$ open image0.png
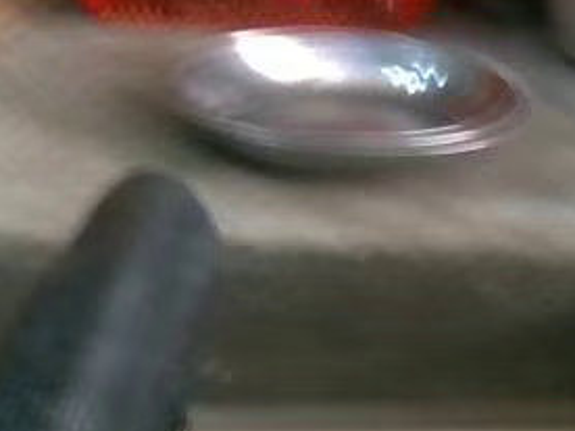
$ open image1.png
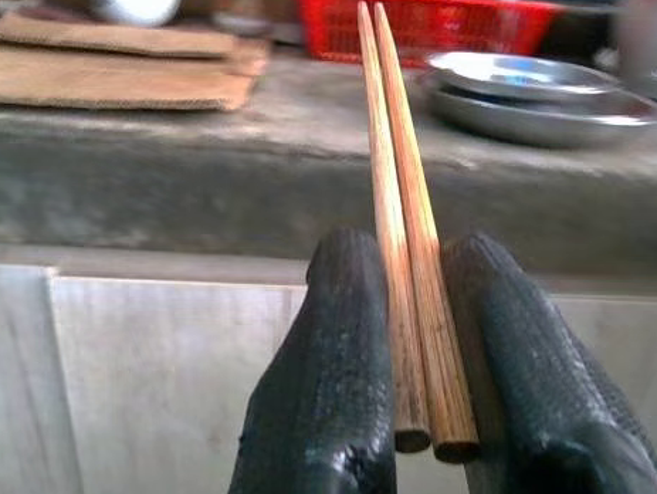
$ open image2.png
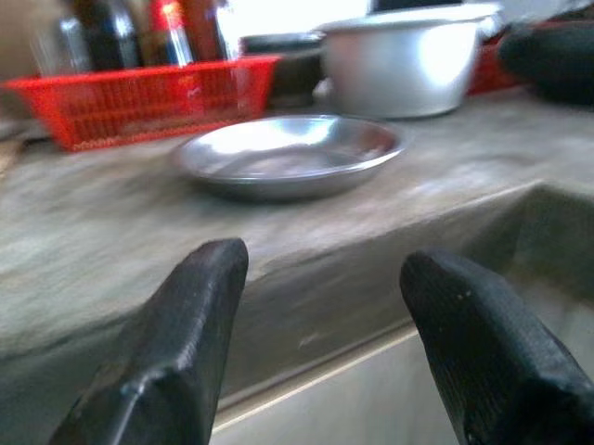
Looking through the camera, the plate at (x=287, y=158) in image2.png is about 0.345 metres away.
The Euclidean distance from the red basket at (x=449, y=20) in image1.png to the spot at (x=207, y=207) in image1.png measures 0.415 metres.
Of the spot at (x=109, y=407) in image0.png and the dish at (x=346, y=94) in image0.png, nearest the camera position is the spot at (x=109, y=407) in image0.png.
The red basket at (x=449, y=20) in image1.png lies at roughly 0.637 metres from the camera.
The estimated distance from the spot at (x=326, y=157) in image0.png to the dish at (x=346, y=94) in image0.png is 0.127 metres.
